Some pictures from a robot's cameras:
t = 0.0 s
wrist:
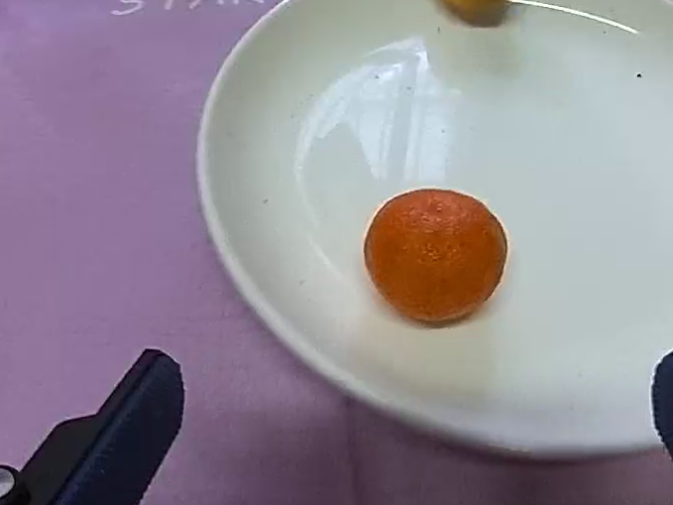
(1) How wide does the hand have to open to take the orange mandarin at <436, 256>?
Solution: 4.5 cm.
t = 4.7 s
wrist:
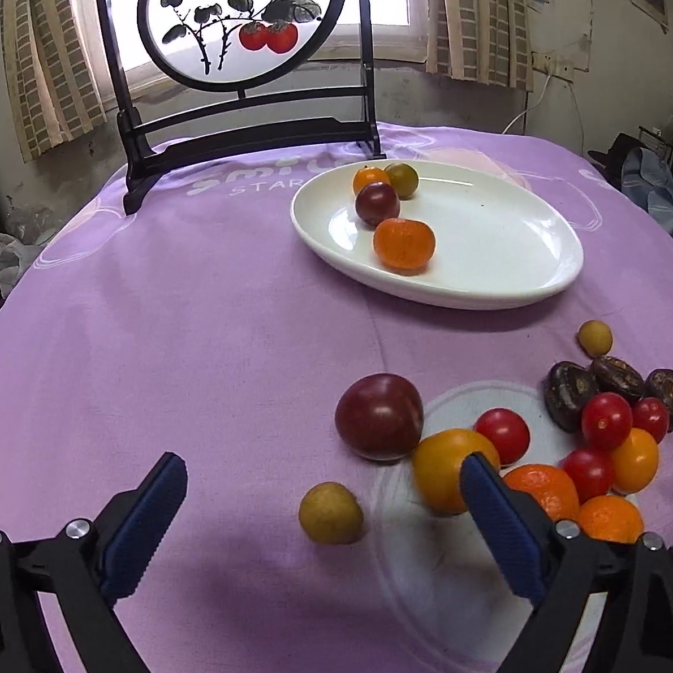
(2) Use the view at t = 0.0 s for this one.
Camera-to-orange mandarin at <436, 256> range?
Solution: 18.1 cm.
